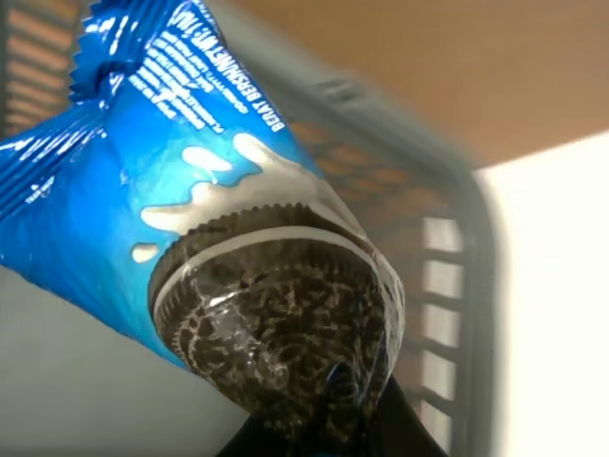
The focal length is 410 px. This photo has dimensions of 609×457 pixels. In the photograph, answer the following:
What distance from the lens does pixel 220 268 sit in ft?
0.23

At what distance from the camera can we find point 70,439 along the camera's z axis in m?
0.33

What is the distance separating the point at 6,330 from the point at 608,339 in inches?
22.91

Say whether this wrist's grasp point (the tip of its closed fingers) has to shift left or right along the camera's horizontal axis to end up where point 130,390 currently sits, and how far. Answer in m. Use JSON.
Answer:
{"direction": "left", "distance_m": 0.154}

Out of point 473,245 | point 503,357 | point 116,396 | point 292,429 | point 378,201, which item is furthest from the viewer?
point 116,396

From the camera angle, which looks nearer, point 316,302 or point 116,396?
point 316,302

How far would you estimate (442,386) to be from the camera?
0.955 ft

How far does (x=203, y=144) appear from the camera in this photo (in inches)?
3.04

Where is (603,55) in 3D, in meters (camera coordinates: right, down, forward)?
(0.254, -0.147, 0.334)

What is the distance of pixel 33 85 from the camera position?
247 millimetres

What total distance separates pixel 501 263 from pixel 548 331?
0.942 feet

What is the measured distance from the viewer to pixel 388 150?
25.2 centimetres

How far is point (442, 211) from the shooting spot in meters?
0.31

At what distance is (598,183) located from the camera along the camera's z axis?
479 mm

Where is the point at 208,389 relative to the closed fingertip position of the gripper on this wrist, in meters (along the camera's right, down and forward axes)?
(-0.095, 0.118, 0.300)

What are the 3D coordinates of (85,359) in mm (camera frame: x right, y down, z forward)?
(-181, 109, 349)

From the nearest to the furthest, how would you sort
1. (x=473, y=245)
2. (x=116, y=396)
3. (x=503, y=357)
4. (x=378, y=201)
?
(x=503, y=357)
(x=473, y=245)
(x=378, y=201)
(x=116, y=396)

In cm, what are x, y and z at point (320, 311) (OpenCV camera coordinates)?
(0.3, 1.4, 6.8)

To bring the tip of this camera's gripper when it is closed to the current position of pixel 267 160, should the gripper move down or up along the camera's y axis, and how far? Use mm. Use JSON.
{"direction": "up", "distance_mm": 46}

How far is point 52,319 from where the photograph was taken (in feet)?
1.12

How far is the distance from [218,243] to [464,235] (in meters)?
0.27

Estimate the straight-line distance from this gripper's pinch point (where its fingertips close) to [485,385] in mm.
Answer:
219

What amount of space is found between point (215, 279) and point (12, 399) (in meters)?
0.35

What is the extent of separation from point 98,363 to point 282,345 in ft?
1.14

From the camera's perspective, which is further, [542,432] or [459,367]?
[542,432]

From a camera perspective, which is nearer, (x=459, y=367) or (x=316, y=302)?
(x=316, y=302)
